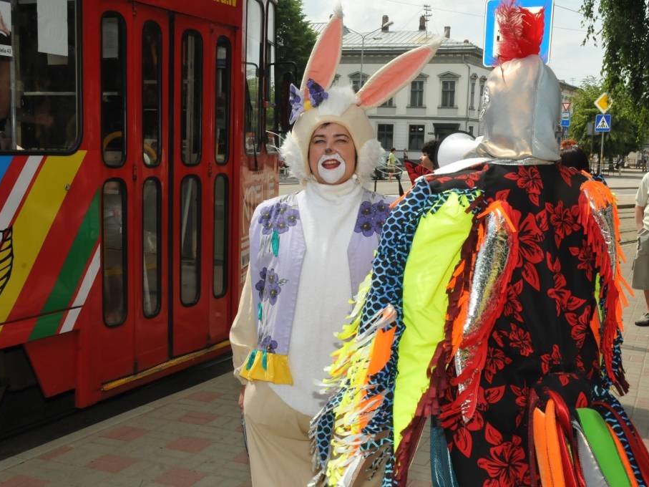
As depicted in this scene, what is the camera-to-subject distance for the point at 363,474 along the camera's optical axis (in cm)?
229

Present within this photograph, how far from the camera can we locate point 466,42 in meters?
67.1

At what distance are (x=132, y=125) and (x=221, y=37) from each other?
135 cm

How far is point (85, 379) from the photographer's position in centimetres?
502

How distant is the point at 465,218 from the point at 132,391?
444 cm

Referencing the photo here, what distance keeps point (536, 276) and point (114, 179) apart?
3.54 metres

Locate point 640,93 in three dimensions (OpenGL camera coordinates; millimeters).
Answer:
(5084, 2410, -13140)

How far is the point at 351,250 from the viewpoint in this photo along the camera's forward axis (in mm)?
3091

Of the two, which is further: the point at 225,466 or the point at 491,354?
the point at 225,466

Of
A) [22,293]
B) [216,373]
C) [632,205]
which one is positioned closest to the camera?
[22,293]

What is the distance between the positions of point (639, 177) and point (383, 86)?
64.4 metres

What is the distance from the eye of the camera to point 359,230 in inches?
124

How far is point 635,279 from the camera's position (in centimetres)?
861

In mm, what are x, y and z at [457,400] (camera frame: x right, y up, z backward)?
(364, -429, -2227)

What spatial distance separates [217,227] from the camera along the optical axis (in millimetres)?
6287

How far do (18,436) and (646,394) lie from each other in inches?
180

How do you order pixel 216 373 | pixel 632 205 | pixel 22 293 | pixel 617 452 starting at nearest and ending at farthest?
pixel 617 452, pixel 22 293, pixel 216 373, pixel 632 205

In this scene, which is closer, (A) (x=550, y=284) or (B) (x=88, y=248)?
(A) (x=550, y=284)

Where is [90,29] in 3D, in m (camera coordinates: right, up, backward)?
(-1.41, 1.29, -4.89)

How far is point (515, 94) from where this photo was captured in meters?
2.34

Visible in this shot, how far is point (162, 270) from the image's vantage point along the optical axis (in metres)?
5.71

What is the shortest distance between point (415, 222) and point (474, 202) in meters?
0.17

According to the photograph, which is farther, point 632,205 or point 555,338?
point 632,205
